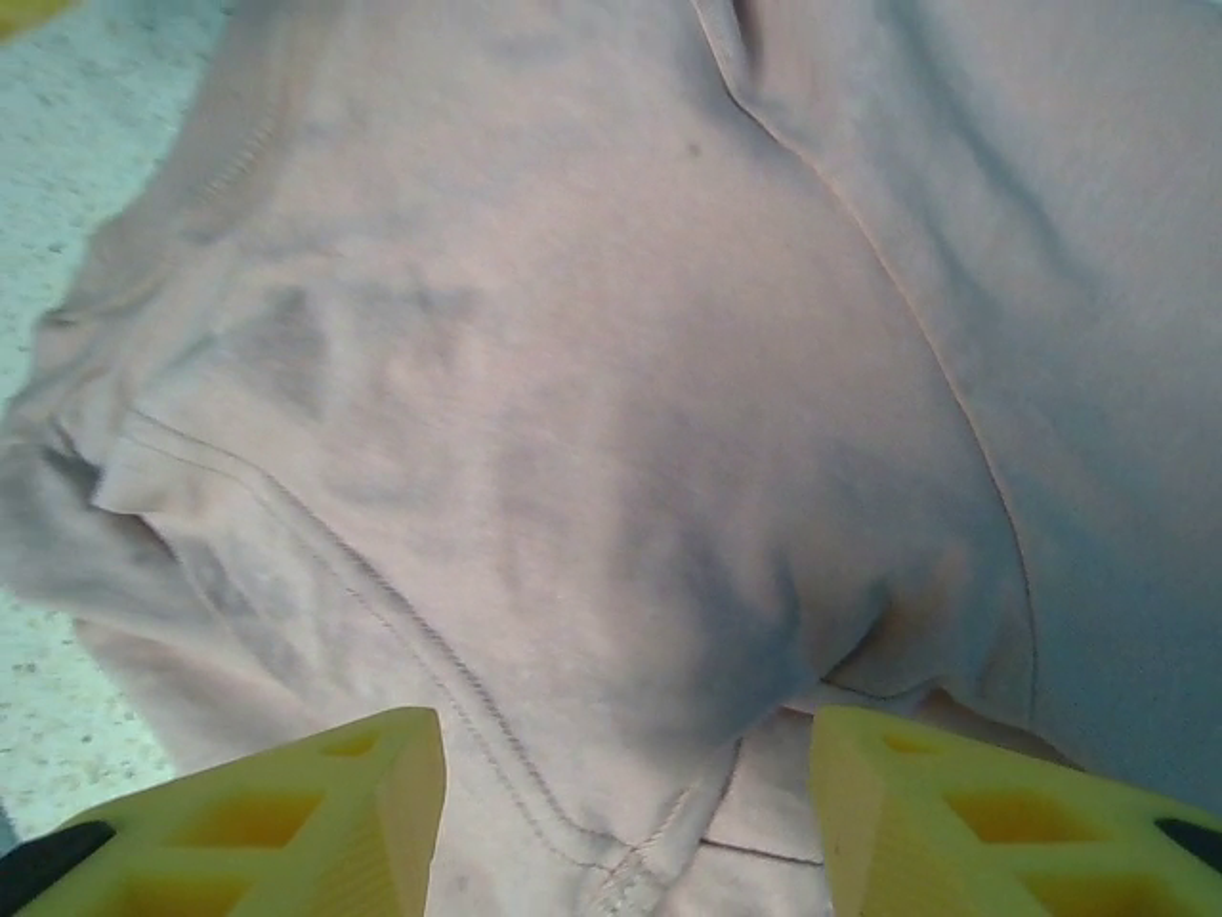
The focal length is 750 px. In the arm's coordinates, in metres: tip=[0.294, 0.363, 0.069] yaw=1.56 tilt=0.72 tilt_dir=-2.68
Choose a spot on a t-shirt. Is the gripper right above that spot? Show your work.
T-shirt: at (631, 383)
Where the gripper would land: (723, 692)
Error right in the image ≈ -0.018 m
Error up in the image ≈ 0.062 m
Image right, in the arm's axes = (cos(yaw), sin(yaw)) = (cos(1.56), sin(1.56)) = (0.011, 1.000)
Image up, in the arm's axes = (-sin(yaw), cos(yaw)) = (-1.000, 0.011)
Move = error right × image right + error up × image up = -0.018 × (0.011, 1.000) + 0.062 × (-1.000, 0.011) = (-0.062, -0.017) m
Goal = tip + move = (0.294, 0.363) + (-0.062, -0.017) = (0.232, 0.346) m
Distance to move = √((-0.062)² + (-0.017)²) = 0.064 m
Lined up (within 0.02 m)? 0.064 ≥ 0.02, so no
